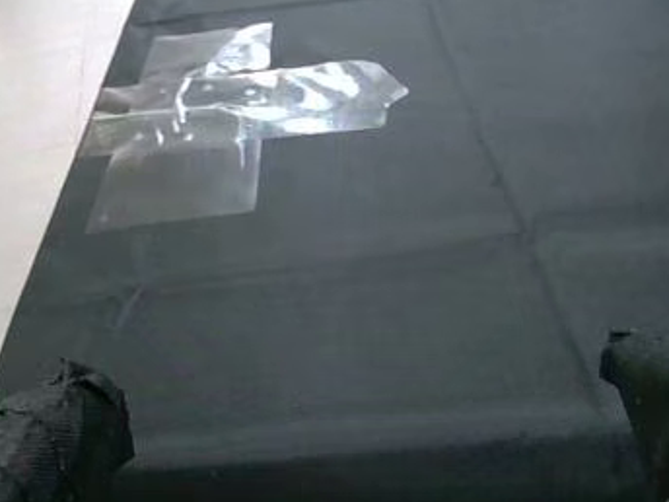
> How much extra depth does pixel (500, 174) have over pixel (664, 302)? (Unit: cm)
4.7 cm.
> How much extra depth does pixel (524, 84) have over pixel (456, 314)? (Unit: cm)
8.3 cm.
> What distance separates pixel (582, 380) from the camera? (Unit: cm)
Depth: 17.0 cm.
> Checking: how far is pixel (664, 302) from pixel (386, 358)? (Unit: cm)
My estimate is 6.7 cm.
